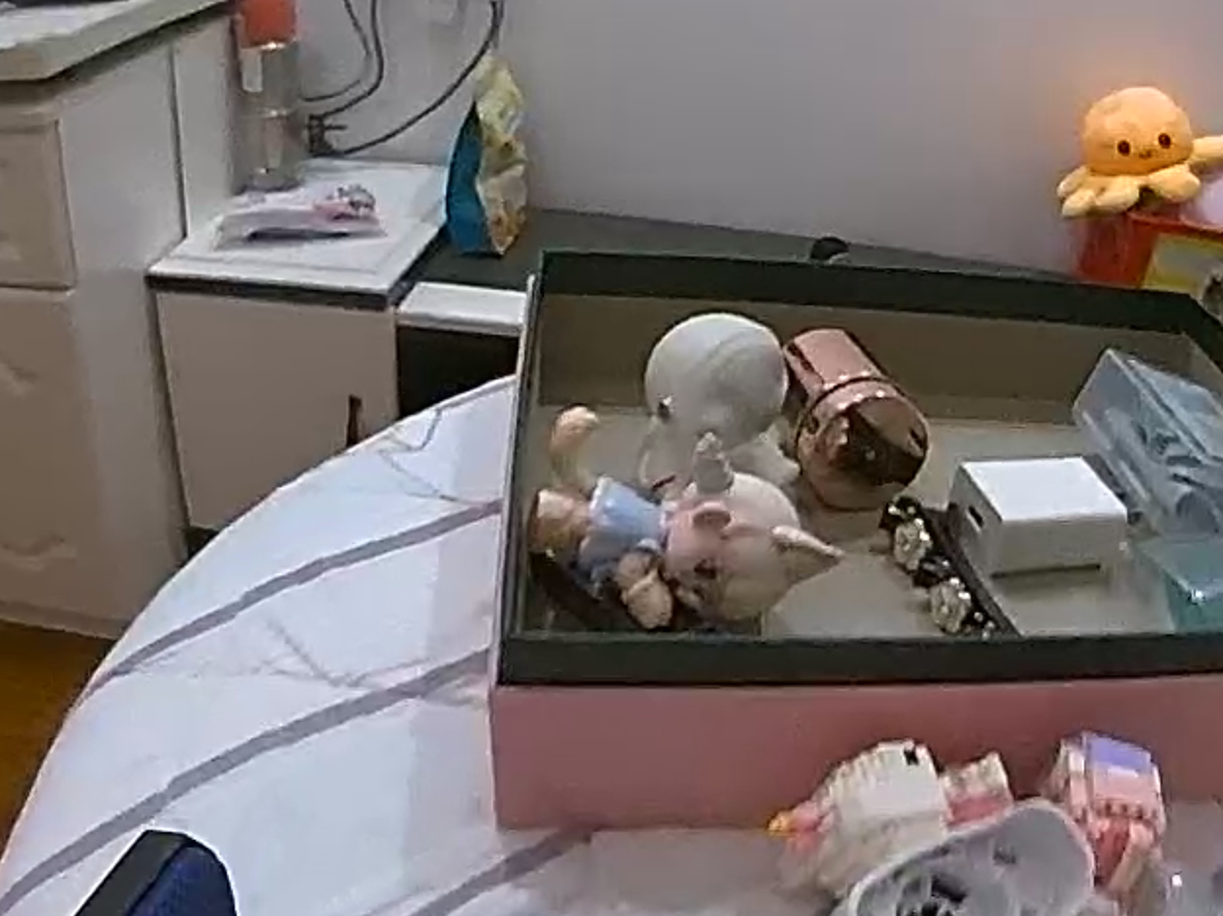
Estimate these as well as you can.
Input: The location of the rose-gold metal cylinder at (860, 425): how do I move the big-headed doll figurine at (681, 543) there, using the camera's left/right, up/down and forward/back? (in millimeters) Roughly is fine.
Output: 57 right / 36 up / 74 forward
Input: Is the width of the rose-gold metal cylinder small enough for fingers that open to 30 millimeters? True or false?
Output: false
